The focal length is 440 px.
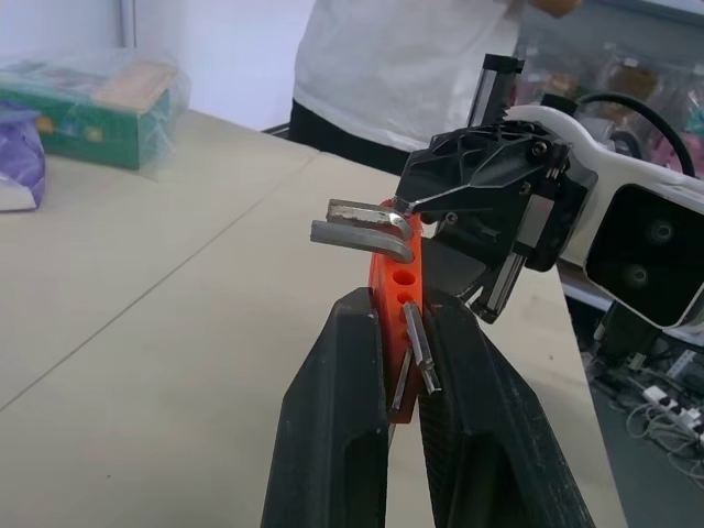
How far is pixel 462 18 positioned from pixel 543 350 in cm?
54.7

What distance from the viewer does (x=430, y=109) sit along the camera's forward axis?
0.765 meters

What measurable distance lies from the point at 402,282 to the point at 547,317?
0.435 metres

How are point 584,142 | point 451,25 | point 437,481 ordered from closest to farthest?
point 437,481
point 584,142
point 451,25

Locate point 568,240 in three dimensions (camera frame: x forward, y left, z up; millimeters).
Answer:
(165, -82, 10)

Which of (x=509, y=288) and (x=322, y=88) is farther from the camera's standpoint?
(x=322, y=88)

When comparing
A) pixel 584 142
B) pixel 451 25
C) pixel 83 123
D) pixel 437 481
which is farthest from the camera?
pixel 451 25

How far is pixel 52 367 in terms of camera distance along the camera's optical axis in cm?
27.2

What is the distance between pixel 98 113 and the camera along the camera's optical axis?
480 mm

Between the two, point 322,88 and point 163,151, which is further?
point 322,88

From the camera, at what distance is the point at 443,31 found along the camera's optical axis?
0.699 m

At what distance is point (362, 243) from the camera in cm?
8.4

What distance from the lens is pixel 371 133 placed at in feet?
2.598

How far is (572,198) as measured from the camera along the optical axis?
0.504ft

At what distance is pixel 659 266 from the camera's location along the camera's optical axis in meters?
0.149

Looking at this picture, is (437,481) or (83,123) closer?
(437,481)

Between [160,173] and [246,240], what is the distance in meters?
0.171

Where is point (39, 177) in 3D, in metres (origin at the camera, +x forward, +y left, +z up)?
(0.409, 0.298, 0.085)

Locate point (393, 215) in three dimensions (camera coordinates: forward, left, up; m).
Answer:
(0.089, -0.008, 0.011)

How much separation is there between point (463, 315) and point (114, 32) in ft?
3.526

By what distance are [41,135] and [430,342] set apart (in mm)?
566

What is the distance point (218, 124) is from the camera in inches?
29.43

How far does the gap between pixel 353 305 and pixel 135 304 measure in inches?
12.02
